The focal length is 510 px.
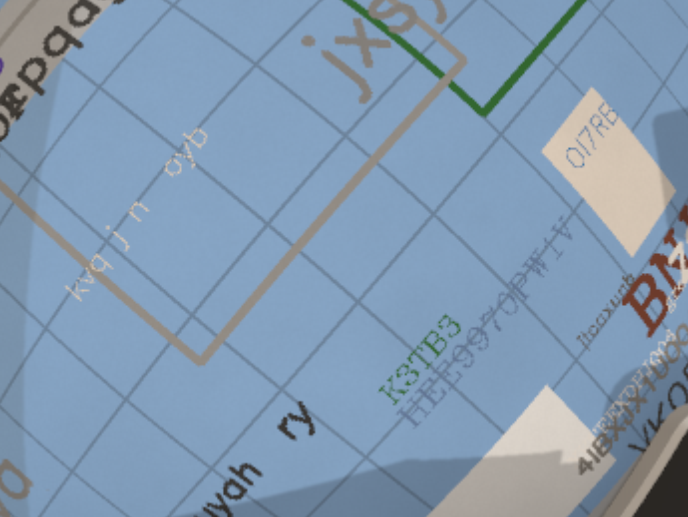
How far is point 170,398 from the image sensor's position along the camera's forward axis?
0.291 feet

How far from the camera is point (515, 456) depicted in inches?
3.78

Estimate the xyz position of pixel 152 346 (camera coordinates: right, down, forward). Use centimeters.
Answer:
(-3.6, 1.6, 8.8)

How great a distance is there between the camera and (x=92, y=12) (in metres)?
0.086

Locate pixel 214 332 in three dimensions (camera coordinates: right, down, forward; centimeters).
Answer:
(-2.4, 1.3, 8.9)

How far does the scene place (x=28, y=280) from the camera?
0.085 metres

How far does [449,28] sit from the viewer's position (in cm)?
9.3

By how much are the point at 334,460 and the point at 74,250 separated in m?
0.064

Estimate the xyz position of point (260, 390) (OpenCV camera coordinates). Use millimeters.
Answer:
(-15, 24, 90)

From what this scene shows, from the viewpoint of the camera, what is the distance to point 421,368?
93 mm

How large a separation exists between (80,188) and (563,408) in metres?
0.107

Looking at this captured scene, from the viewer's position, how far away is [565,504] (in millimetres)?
98

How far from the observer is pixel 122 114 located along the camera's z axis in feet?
0.285

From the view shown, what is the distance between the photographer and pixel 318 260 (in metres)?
0.091

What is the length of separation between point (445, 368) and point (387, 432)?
0.055 ft
